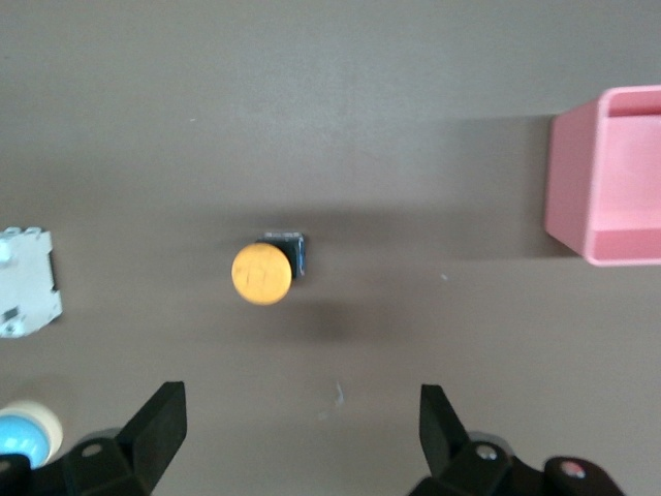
1. If the image were flipped top to bottom before planning, on which side, left or right, would the pink box seen at <589, 178> appear?
Right.
2. With x increasing rightward, is the step dx from the pink box seen at <589, 178> to the image centre positive?
No.
